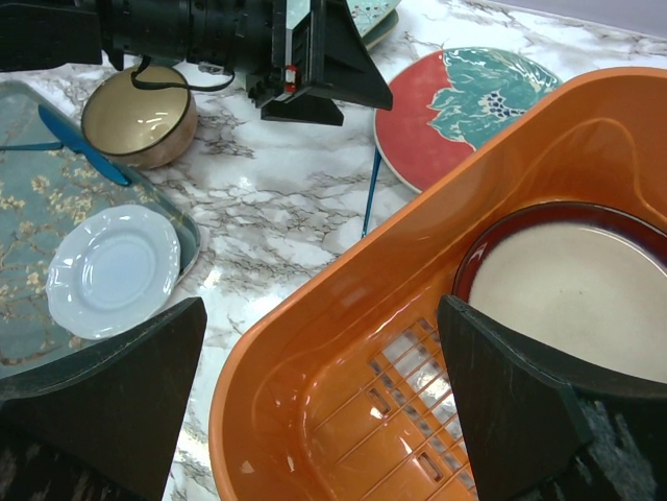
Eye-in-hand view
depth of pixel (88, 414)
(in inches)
roughly 3.1 inches

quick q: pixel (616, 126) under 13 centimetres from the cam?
no

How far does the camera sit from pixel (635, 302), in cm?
roughly 33.3 centimetres

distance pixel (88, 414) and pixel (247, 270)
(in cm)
roughly 35.9 centimetres

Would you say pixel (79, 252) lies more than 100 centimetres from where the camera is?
no

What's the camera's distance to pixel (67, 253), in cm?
roughly 44.4 centimetres

